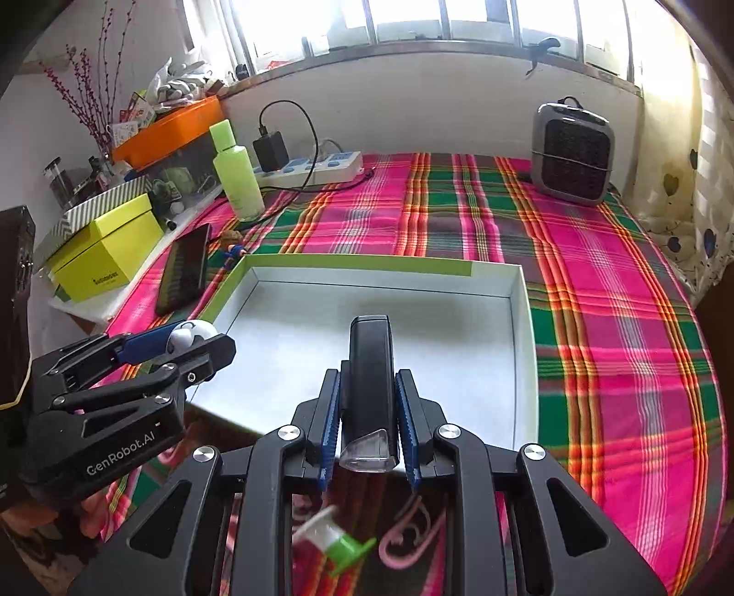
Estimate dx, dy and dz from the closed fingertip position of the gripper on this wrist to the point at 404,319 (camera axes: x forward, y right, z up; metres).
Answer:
(0.082, 0.029, 0.028)

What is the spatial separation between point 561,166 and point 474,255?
0.643ft

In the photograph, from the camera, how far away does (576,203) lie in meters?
0.285

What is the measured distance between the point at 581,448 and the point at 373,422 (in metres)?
0.143

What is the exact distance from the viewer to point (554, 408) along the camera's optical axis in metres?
0.144

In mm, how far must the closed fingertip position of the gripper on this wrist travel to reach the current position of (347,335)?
85

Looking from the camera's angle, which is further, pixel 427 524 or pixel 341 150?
pixel 341 150

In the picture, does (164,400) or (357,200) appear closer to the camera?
(164,400)

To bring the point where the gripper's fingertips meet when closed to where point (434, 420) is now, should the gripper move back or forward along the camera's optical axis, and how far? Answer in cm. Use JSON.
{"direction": "back", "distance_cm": 4.6}

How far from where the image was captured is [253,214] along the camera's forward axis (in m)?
0.370

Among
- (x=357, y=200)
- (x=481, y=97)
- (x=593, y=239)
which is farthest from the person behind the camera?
(x=481, y=97)

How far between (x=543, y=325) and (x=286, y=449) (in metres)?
0.200

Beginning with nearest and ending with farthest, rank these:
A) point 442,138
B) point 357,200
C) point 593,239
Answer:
1. point 593,239
2. point 357,200
3. point 442,138

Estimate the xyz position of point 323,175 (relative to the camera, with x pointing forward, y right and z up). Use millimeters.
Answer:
(396, -63, 203)

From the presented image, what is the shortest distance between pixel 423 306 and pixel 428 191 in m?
0.202

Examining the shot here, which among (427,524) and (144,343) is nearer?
(427,524)

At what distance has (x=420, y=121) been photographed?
460 mm

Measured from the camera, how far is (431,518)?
4.45 inches

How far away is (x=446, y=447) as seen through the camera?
7.1cm

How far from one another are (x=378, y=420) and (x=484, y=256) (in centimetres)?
20.3

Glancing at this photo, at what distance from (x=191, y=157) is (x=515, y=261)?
614 millimetres

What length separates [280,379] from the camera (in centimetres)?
19.5

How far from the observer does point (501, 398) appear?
157mm

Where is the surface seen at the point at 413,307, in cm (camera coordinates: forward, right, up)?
(21.7, 3.8, 0.0)

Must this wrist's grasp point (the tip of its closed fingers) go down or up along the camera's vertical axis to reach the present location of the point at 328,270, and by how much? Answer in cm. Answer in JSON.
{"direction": "up", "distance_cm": 6.8}

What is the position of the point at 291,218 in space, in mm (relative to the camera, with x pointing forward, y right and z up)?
(342, -93, 115)

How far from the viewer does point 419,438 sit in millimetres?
72
